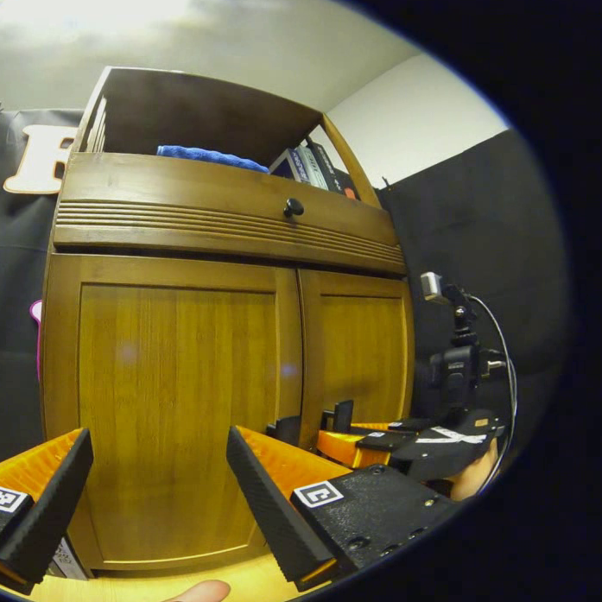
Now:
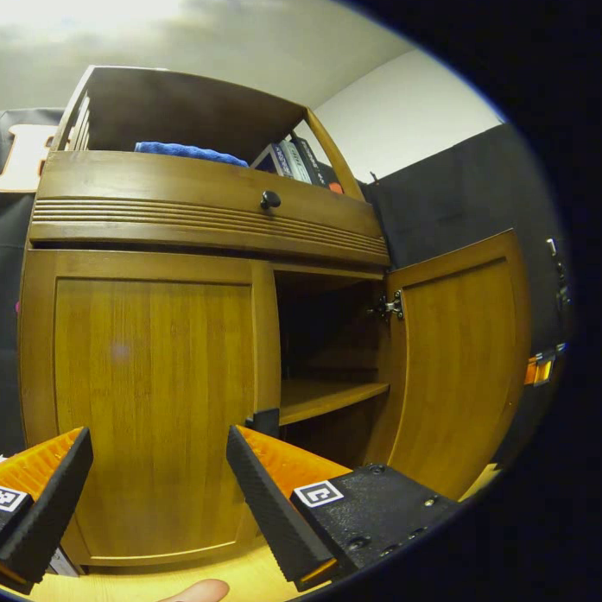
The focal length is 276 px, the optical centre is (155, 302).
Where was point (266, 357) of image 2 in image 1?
[288, 364]
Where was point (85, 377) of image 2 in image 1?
[110, 384]
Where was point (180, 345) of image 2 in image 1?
[206, 353]
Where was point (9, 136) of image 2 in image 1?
[23, 136]
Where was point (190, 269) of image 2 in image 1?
[216, 276]
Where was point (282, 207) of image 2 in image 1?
[305, 215]
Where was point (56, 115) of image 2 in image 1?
[71, 116]
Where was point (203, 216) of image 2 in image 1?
[228, 222]
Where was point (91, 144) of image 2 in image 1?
[106, 146]
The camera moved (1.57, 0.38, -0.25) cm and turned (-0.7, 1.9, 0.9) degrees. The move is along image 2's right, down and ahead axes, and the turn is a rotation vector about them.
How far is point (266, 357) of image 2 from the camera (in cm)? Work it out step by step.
In image 1: (288, 364)
Lens distortion: too large to triangulate
Estimated depth ≈ 27.0 cm
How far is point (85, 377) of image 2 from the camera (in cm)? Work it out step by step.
In image 1: (110, 384)
Lens distortion: too large to triangulate
Estimated depth ≈ 23.2 cm
